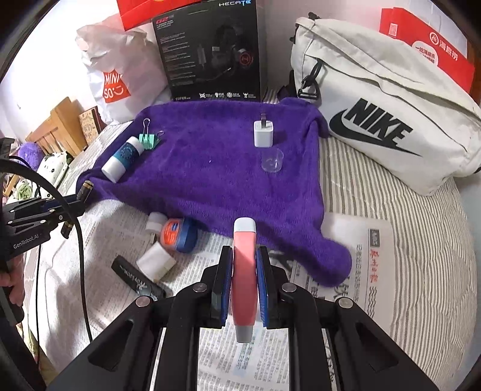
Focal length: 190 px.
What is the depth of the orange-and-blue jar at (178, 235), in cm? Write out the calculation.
Physical span ≈ 3.3 cm
Edge pixels: (175, 251), (182, 218)
Apparent span = √((182 - 175)² + (251 - 218)²) = 34 px
Distance from the camera = focal length · physical span / apparent span = 190 · 3.3 / 34 = 18.4 cm
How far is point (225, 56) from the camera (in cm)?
26.4
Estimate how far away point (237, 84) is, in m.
0.31
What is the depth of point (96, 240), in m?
0.20
